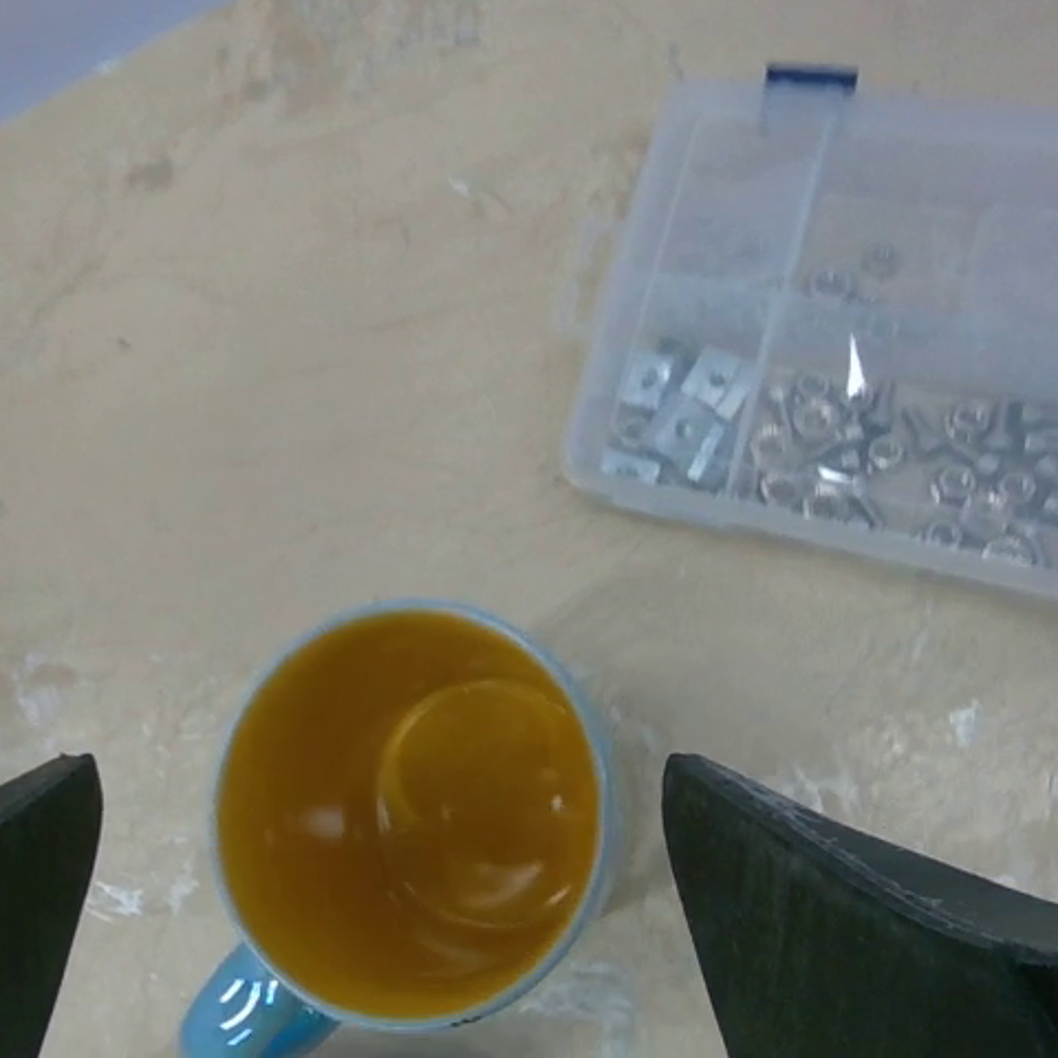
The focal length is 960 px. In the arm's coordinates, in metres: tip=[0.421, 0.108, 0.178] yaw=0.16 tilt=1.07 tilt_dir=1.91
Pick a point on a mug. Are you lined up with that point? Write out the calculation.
Mug: pixel (413, 825)
Spot straight below the gripper: (502, 800)
Offset right in the image ≈ -0.023 m
Offset up in the image ≈ -0.005 m
Image right, in the arm's axes = (cos(yaw), sin(yaw)) = (cos(0.16), sin(0.16)) = (0.987, 0.159)
Image up, in the arm's axes = (-sin(yaw), cos(yaw)) = (-0.159, 0.987)
Move = offset right · image right + offset up · image up = -0.023 · (0.987, 0.159) + (-0.005) · (-0.159, 0.987) = (-0.022, -0.009) m
New position = tip + move = (0.421, 0.108) + (-0.022, -0.009) = (0.399, 0.099) m
Length of the move = √((-0.022)² + (-0.009)²) = 0.024 m
Lined up (within 0.02 m)? 0.024 ≥ 0.02, so no
